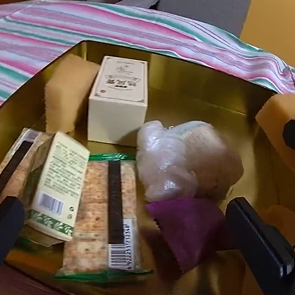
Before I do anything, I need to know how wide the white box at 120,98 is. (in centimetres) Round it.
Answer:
5
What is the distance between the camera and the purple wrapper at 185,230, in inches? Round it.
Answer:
5
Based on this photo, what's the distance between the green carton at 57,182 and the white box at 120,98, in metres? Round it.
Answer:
0.10
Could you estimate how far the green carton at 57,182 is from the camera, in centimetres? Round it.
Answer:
14
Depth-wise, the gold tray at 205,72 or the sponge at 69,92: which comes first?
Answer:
sponge
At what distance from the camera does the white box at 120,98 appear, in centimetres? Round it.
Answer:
21
